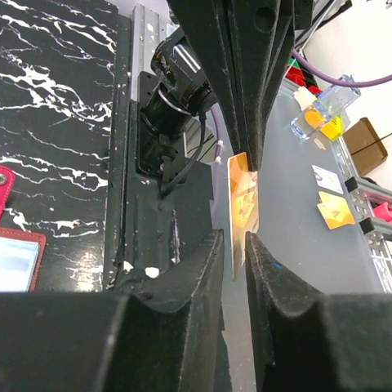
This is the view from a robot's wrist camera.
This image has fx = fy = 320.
If I'm looking through this camera, how far away is the orange credit card seen at 243,200? No need to be exact. Reply in plain English. It's 0.16 m away.
